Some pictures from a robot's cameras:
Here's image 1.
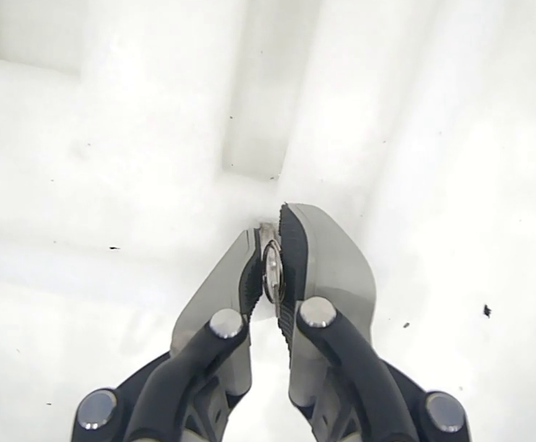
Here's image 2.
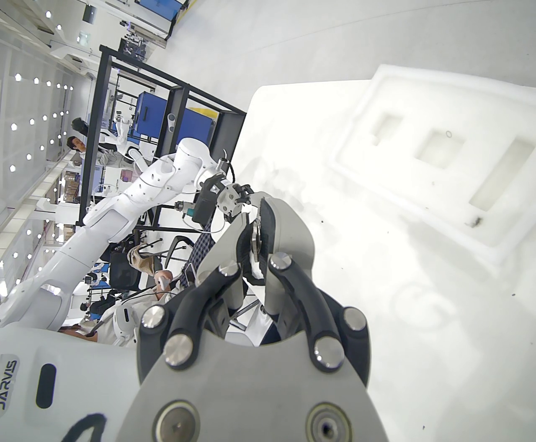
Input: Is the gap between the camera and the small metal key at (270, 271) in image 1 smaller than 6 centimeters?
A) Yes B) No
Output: B)
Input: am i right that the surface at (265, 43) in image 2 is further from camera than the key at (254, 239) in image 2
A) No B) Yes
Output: B)
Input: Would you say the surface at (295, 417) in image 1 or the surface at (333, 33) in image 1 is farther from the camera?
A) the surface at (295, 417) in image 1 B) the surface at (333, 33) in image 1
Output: A)
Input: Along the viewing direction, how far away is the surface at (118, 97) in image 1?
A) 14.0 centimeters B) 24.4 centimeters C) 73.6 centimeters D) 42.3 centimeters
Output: A)
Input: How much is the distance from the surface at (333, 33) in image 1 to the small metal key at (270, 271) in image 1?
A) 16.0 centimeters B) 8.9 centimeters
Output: B)
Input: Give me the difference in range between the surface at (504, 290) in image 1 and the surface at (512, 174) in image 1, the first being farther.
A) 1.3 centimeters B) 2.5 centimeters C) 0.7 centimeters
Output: B)
